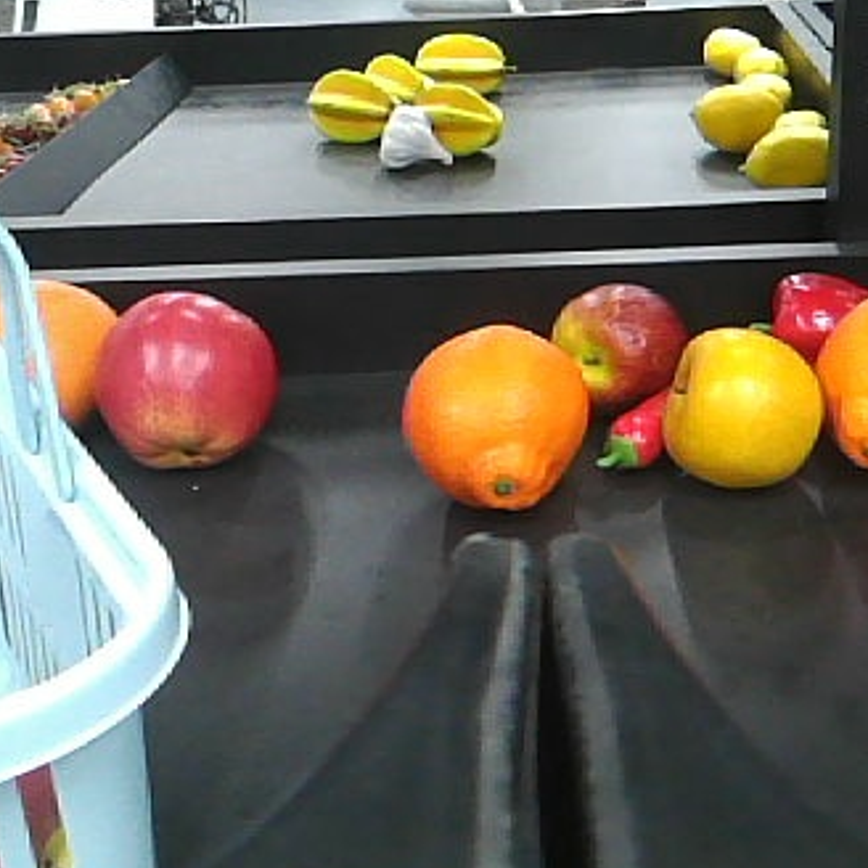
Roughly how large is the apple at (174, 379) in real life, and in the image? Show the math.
Physical size ≈ 9.5 cm
Edges: (96, 379), (276, 379)
Apparent size = 276 - 96 = 180 px
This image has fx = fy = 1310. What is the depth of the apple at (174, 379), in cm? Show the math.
Depth = focal length × physical size / apparent size = 1310 × 9.5 / 180 = 69.1 cm
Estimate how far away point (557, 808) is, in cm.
10.0
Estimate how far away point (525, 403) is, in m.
0.650
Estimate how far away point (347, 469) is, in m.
0.730
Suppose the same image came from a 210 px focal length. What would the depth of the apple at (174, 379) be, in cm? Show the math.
Depth = focal length × physical size / apparent size = 210 × 9.5 / 180 = 11.1 cm
